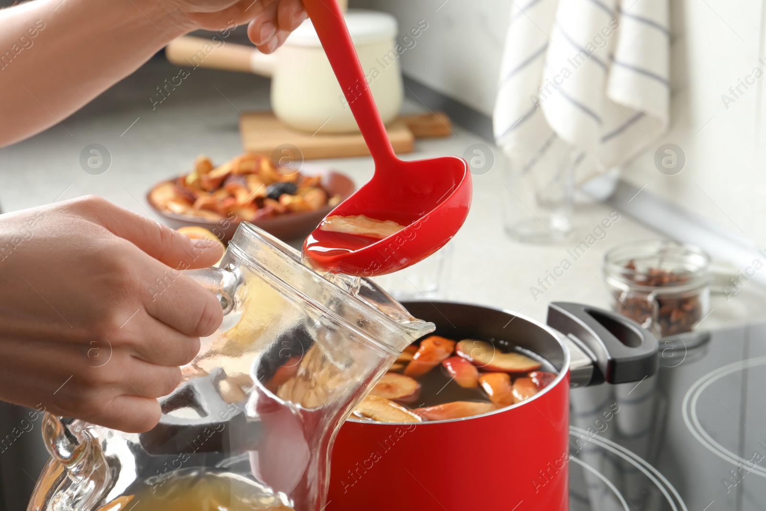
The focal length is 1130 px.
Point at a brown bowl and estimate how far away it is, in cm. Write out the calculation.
Position in the image: (274, 223)
Opposite edges: (169, 225), (353, 190)
Size in pixels = sqrt((353 - 169)^2 + (225 - 190)^2) = 187 px
Real size ≈ 18.2 cm
Depth = focal length * real size / size in pixels = 1130 * 18.2 / 187 = 110.0 cm
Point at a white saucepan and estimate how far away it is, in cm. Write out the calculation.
Position in the image: (310, 70)
Opposite edges: (168, 58), (400, 76)
Size in pixels = sqrt((400 - 168)^2 + (76 - 58)^2) = 233 px
Real size ≈ 29.0 cm
Depth = focal length * real size / size in pixels = 1130 * 29.0 / 233 = 140.6 cm
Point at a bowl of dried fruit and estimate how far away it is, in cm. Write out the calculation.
Position in the image: (251, 196)
Opposite edges: (146, 198), (353, 190)
Size in pixels = sqrt((353 - 146)^2 + (198 - 190)^2) = 207 px
Real size ≈ 21.1 cm
Depth = focal length * real size / size in pixels = 1130 * 21.1 / 207 = 115.2 cm
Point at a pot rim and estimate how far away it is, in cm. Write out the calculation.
Position in the image: (508, 407)
Opposite edges: (347, 421), (563, 338)
Size in pixels = sqrt((563 - 347)^2 + (421 - 338)^2) = 231 px
Real size ≈ 13.7 cm
Depth = focal length * real size / size in pixels = 1130 * 13.7 / 231 = 67.0 cm
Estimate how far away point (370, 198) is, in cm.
74.2
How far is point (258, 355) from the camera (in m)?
0.63
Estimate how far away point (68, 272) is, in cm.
58.4
